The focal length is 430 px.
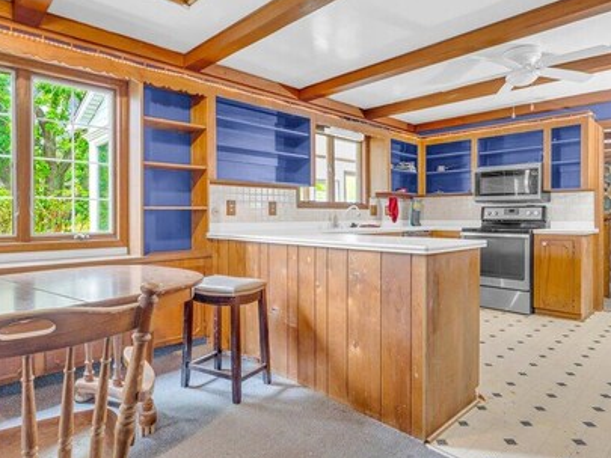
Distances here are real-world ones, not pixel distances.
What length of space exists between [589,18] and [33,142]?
3.87 meters

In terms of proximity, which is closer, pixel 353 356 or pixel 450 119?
pixel 353 356

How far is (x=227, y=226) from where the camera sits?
3.87m

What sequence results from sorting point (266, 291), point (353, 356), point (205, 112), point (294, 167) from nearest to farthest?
point (353, 356) → point (266, 291) → point (205, 112) → point (294, 167)

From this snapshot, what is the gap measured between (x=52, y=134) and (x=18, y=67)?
1.55 feet

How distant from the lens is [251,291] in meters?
2.53

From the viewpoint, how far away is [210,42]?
10.7ft

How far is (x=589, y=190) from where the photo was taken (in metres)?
4.48

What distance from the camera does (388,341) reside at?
2167 millimetres

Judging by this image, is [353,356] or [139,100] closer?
[353,356]

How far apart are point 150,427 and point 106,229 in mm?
1786

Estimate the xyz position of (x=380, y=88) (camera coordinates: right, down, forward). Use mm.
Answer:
(812, -1500, 4462)

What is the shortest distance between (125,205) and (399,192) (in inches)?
138

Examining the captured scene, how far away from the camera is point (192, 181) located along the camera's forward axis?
12.4 ft

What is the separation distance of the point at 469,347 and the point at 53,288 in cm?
208

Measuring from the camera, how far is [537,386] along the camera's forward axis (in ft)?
8.63

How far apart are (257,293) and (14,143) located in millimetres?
1955

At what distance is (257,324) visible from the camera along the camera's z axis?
312 centimetres

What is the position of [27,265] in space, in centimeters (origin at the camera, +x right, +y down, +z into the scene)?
(-176, 23, 280)

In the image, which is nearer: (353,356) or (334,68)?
(353,356)

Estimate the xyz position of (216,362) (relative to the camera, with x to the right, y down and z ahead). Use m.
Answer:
(-0.61, 0.93, 3.03)

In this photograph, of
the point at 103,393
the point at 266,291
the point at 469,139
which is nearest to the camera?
the point at 103,393

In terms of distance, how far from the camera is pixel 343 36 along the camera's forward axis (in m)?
3.14
